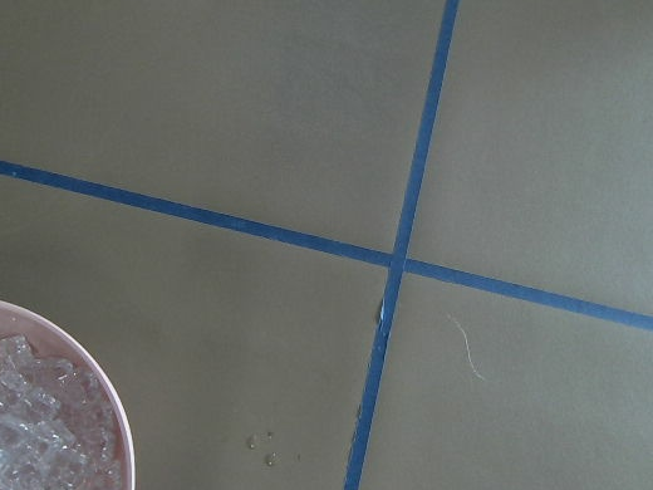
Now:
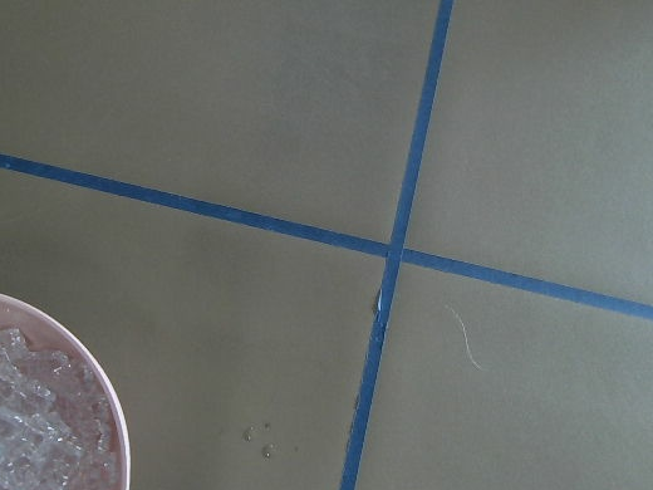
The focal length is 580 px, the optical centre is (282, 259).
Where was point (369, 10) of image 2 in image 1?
[373, 22]
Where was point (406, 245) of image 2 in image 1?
[408, 255]
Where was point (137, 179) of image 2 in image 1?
[142, 188]
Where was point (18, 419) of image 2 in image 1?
[23, 426]
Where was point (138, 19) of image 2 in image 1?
[144, 29]
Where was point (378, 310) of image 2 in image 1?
[381, 320]
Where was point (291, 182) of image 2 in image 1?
[295, 192]
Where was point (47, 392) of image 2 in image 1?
[52, 400]
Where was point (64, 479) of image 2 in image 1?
[69, 486]
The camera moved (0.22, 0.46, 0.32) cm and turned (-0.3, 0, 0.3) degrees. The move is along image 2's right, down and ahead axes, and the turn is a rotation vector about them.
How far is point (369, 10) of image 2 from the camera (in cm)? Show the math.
In image 1: (373, 22)
Lens distortion: small
With the camera's turn undone = (373, 22) rotated by (0.3, 0, -0.3) degrees = (372, 18)
Shift in y = 18 - 10 = 8 px, too small to triangulate
Depth by eye: about 45.3 cm
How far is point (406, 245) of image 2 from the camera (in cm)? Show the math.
In image 1: (408, 255)
Lens distortion: small
With the camera's turn undone = (408, 255) rotated by (0.3, 0, -0.3) degrees = (408, 251)
Shift in y = 251 - 245 = 6 px, too small to triangulate
Depth by eye: about 42.5 cm
